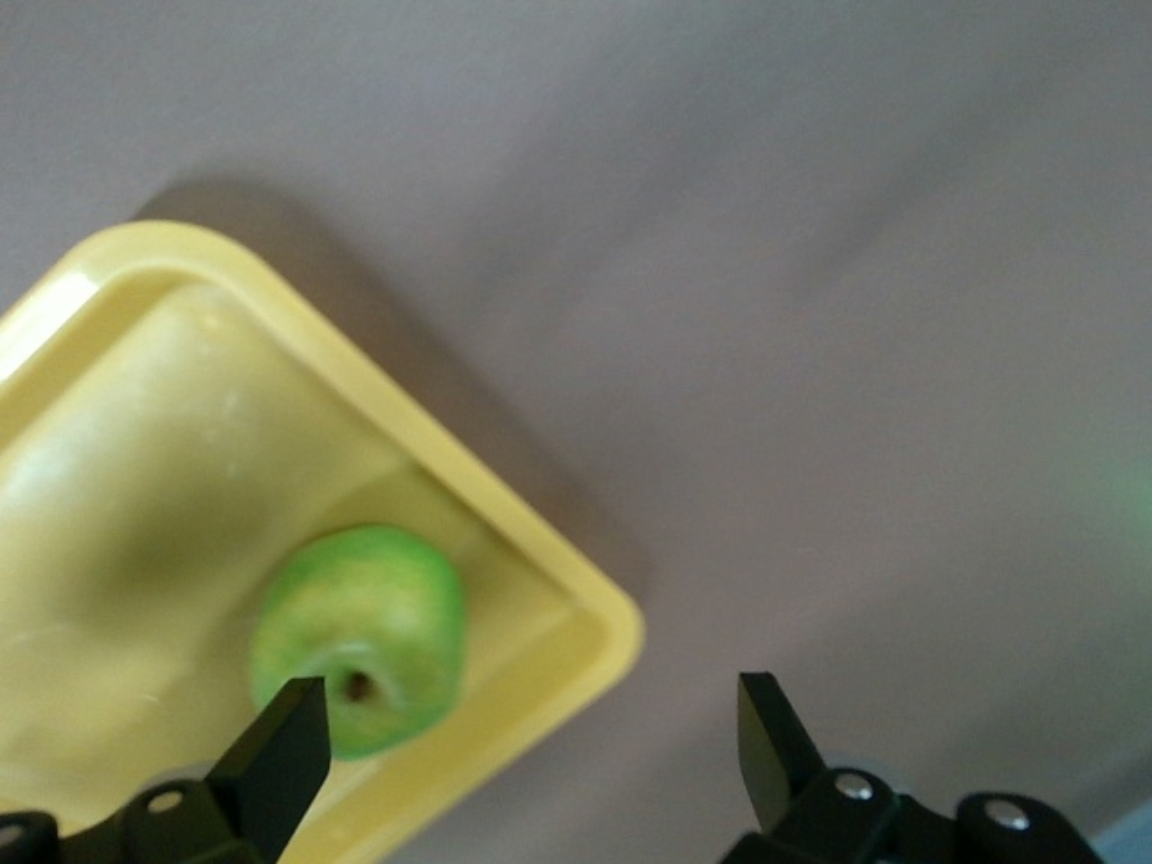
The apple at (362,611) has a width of 7.4 centimetres.
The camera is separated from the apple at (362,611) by 24.1 centimetres.
